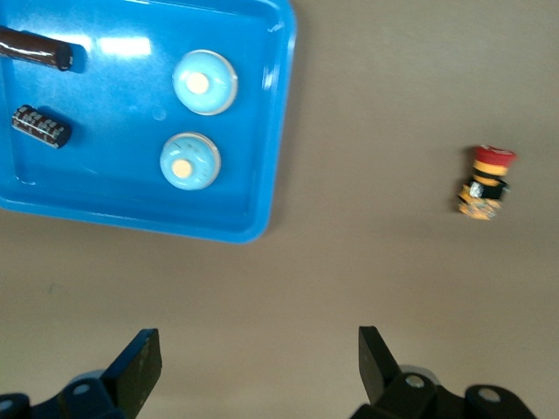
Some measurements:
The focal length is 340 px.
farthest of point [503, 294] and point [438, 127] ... Point [503, 294]
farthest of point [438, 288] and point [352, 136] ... Point [438, 288]
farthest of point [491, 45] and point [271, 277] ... Point [271, 277]
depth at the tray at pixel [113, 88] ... 366 millimetres
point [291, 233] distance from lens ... 420 millimetres
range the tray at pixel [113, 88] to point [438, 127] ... 360 millimetres
